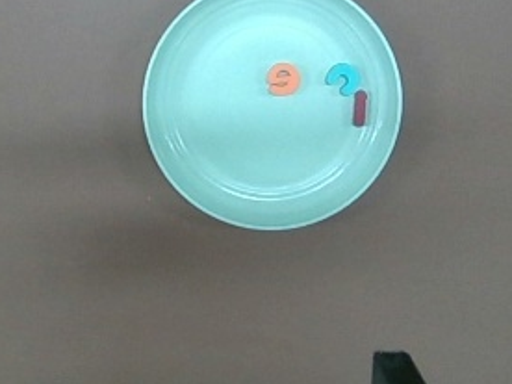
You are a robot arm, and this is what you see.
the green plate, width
Maybe 20 centimeters.
